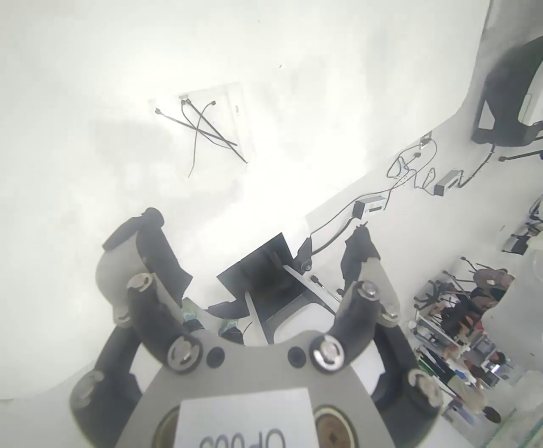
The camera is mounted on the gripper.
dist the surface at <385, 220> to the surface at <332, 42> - 179.1 cm
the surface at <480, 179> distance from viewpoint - 215.4 cm
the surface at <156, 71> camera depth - 19.5 cm
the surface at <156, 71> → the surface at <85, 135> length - 9.8 cm
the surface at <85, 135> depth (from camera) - 19.1 cm
